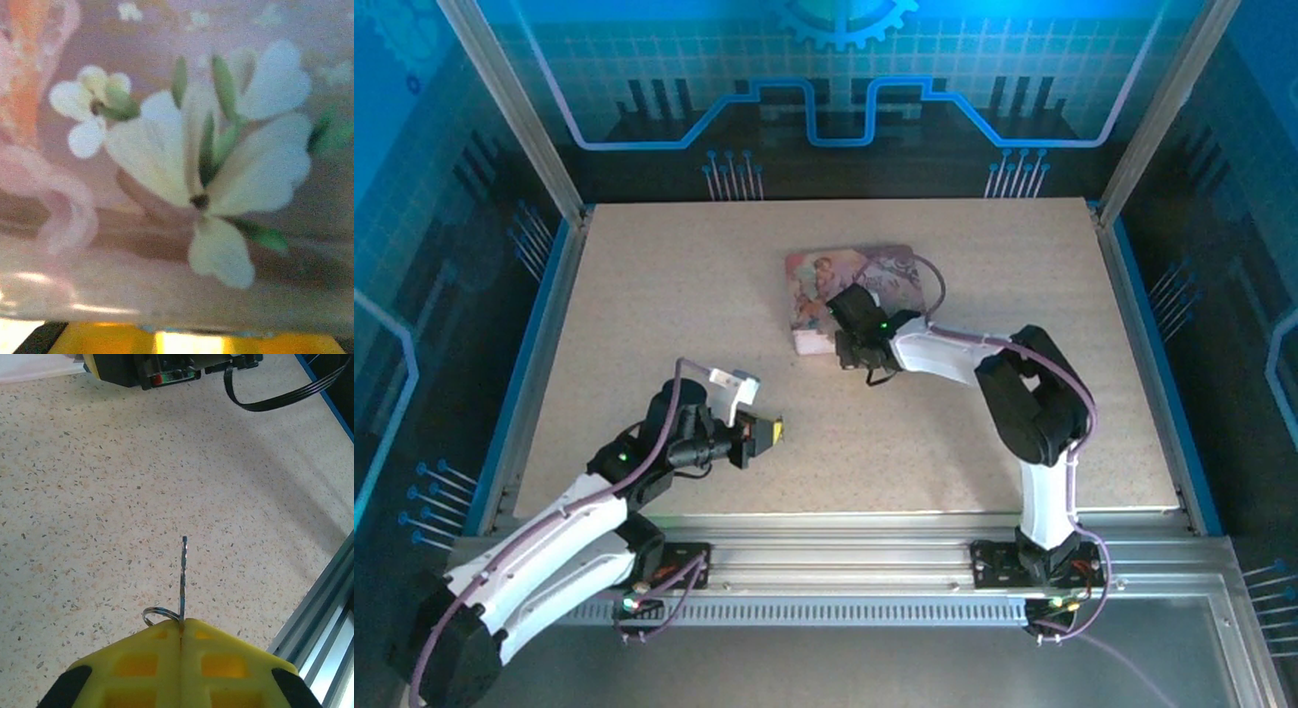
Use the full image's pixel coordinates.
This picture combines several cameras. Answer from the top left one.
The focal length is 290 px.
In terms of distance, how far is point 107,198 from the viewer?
5.3 centimetres

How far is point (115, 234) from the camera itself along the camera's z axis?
0.165 feet

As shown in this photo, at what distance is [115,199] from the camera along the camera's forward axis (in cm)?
5.2

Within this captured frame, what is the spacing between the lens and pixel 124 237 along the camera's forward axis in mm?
50

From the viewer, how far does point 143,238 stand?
50 millimetres

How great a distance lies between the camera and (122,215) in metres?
0.051

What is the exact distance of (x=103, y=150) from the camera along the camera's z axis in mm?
56

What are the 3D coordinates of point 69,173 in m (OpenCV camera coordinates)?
(-0.021, -0.001, 0.056)

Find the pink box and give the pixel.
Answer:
[195,147]

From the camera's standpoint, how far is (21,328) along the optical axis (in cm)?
12.5
